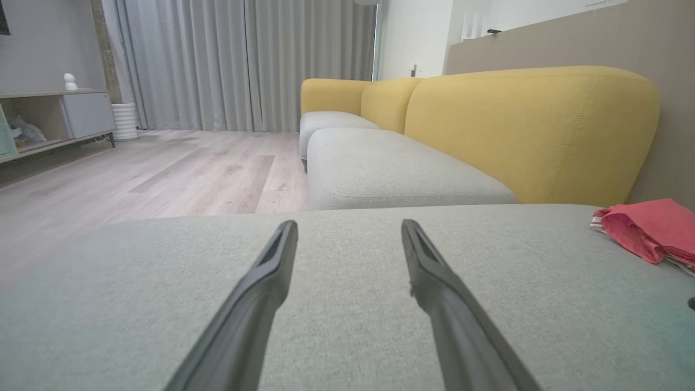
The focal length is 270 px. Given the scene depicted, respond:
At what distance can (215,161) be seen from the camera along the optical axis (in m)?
2.070

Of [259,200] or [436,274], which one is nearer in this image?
[436,274]

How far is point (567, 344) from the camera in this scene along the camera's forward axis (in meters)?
0.216

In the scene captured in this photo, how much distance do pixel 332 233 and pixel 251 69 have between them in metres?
3.533

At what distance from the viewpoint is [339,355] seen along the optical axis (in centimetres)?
20.1

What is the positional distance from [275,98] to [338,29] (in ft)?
3.730

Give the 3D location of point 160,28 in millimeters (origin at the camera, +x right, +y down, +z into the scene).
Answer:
(-2143, -2048, 2920)

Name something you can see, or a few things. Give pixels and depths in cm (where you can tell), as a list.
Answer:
- yellow sofa backrest (532, 130): 73.0 cm
- garment (649, 227)

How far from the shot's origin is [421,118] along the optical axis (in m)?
1.424

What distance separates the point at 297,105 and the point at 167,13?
1734 millimetres

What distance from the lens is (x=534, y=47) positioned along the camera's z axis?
1.061 m

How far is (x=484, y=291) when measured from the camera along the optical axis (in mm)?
267

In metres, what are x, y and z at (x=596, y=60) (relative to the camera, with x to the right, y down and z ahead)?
(0.819, -0.482, 0.822)

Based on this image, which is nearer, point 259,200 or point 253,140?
point 259,200

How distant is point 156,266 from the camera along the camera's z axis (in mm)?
292

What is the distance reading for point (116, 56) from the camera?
281.2 cm

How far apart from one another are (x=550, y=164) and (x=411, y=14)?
216.3 centimetres

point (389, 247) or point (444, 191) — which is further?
point (444, 191)
